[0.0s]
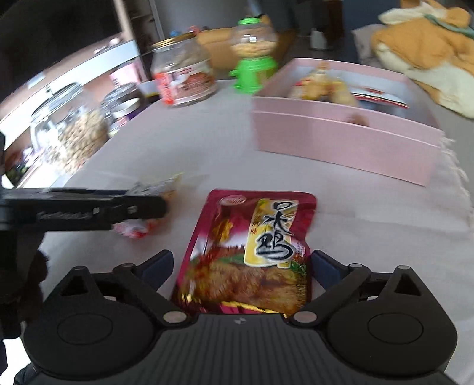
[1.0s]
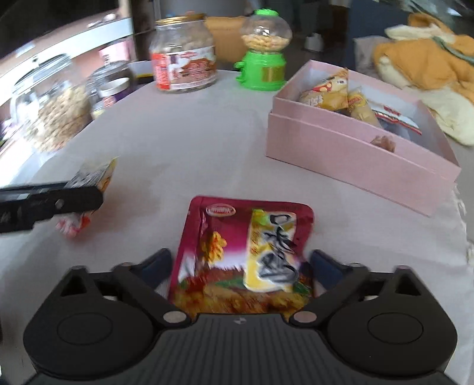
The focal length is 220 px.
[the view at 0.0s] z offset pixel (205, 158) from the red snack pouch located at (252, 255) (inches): 4.5
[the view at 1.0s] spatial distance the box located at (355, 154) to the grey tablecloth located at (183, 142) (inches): 7.3
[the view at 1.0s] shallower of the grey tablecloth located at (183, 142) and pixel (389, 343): pixel (389, 343)
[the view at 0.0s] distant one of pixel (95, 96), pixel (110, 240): pixel (95, 96)
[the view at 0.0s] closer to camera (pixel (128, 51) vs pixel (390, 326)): pixel (390, 326)
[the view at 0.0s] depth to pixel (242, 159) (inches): 9.7
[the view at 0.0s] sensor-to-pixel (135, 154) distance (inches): 11.9
